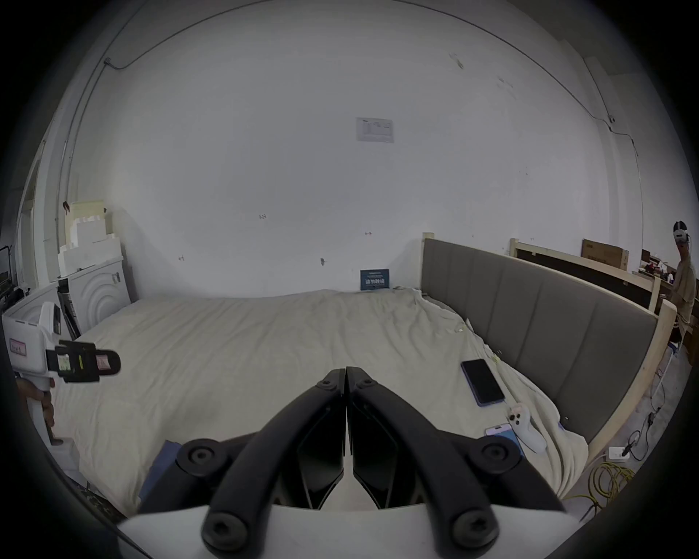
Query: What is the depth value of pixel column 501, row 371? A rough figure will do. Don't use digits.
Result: Forty-three centimetres.
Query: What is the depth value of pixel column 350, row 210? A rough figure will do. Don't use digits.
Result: One hundred thirteen centimetres.
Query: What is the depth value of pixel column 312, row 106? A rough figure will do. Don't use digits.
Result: Ninety-three centimetres.
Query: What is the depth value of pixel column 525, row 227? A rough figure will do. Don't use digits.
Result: One hundred twenty-six centimetres.
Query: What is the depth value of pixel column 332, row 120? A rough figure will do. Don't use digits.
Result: Ninety-seven centimetres.
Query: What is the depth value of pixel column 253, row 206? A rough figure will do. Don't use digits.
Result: One hundred seven centimetres.
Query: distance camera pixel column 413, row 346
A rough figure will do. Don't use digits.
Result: Sixty-two centimetres.
